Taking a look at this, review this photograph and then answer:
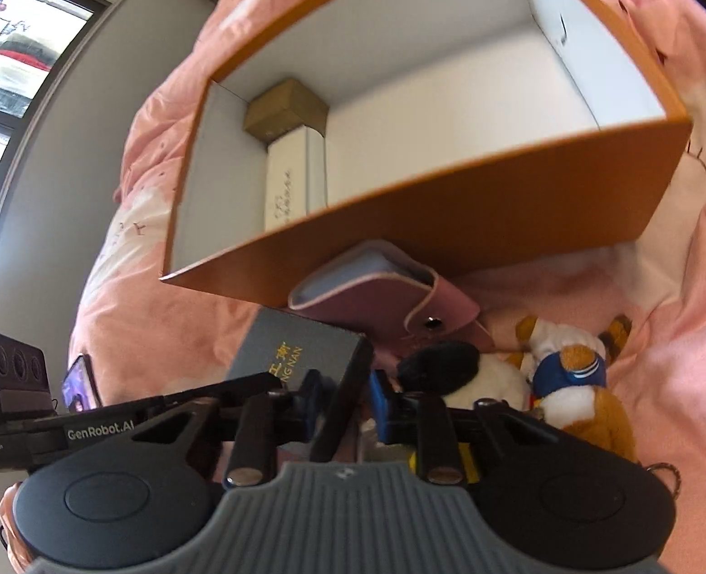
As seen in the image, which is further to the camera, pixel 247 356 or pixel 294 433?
pixel 247 356

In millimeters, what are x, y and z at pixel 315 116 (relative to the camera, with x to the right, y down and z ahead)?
(-36, -165, 299)

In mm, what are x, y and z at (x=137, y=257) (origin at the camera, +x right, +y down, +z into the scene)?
(-235, -34, 318)

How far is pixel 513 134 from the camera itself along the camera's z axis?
206 millimetres

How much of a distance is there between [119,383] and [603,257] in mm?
371

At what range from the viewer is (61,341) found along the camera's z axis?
2.993ft

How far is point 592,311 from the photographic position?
0.541ft

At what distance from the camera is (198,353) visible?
0.275 m

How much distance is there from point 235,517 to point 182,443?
0.027 m

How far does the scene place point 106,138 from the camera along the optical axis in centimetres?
103.6

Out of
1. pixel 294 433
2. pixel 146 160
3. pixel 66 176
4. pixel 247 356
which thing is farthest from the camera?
pixel 66 176

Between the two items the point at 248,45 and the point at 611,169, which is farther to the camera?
the point at 248,45

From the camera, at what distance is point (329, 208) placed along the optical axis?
13.0cm

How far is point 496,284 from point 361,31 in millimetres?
235

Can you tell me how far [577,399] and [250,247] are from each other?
0.165 m

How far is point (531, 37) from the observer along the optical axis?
199 millimetres

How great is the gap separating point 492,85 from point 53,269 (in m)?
1.386

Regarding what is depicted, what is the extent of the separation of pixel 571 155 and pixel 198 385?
29.3 centimetres

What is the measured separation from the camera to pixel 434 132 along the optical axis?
0.243 m

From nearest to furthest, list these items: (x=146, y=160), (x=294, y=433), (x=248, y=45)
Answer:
1. (x=294, y=433)
2. (x=248, y=45)
3. (x=146, y=160)

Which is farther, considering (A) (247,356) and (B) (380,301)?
(A) (247,356)

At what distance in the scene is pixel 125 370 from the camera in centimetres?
24.0

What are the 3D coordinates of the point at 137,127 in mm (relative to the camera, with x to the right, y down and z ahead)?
(-387, -292, 476)
